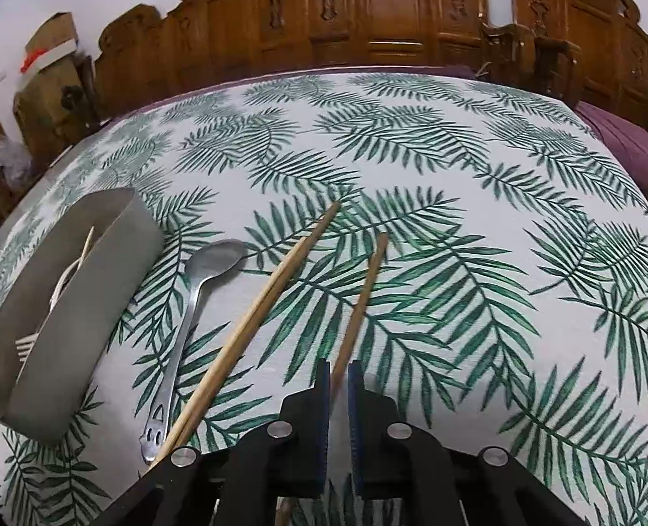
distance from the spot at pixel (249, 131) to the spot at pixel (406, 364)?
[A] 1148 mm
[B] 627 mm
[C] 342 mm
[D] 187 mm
C
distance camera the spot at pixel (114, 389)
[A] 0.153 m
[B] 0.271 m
A
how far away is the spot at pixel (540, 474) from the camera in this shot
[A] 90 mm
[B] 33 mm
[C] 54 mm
A
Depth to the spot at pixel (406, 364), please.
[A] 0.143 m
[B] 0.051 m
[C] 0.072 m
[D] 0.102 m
A
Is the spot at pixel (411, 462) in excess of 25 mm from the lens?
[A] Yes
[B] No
A
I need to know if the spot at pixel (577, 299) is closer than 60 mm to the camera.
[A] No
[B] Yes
A
